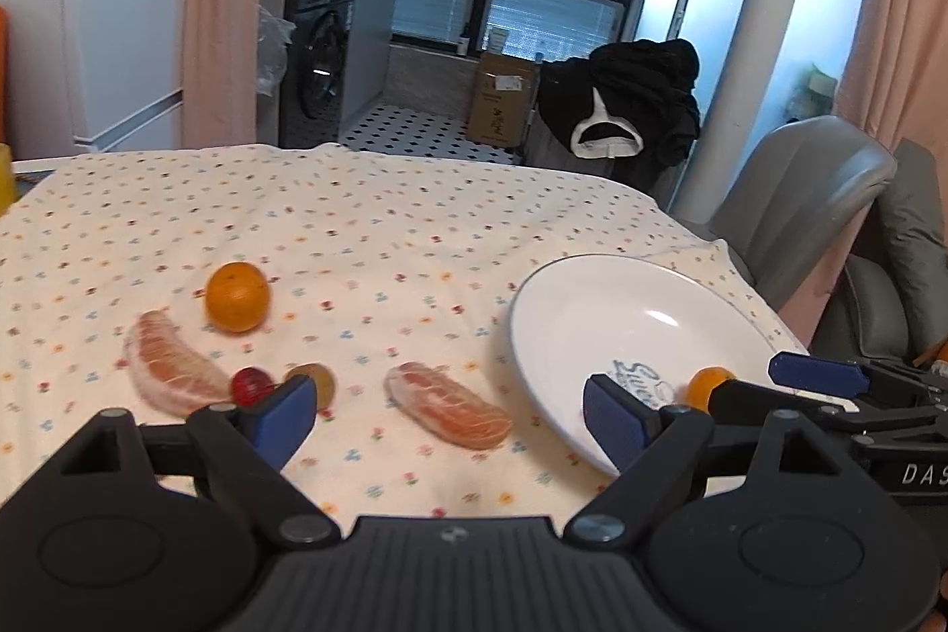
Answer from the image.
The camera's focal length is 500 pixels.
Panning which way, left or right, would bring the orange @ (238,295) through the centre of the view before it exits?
left
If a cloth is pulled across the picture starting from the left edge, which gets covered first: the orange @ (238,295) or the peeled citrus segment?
the orange
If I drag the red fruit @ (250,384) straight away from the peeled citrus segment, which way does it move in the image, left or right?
left
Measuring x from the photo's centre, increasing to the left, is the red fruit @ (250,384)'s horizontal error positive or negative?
positive
